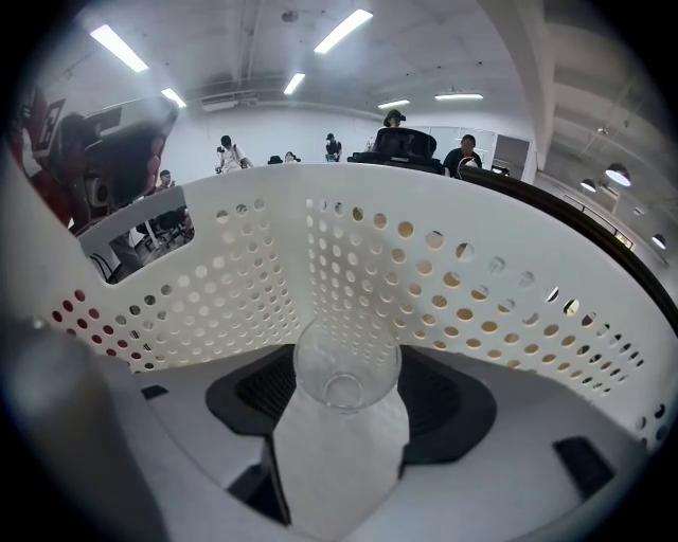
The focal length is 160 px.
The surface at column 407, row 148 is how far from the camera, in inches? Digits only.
28.7

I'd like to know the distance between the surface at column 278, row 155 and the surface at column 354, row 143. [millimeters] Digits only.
2877

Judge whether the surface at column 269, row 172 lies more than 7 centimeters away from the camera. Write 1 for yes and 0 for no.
1

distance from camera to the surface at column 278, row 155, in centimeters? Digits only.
480.1

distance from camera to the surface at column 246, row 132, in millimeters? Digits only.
3935

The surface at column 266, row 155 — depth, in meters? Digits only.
4.659

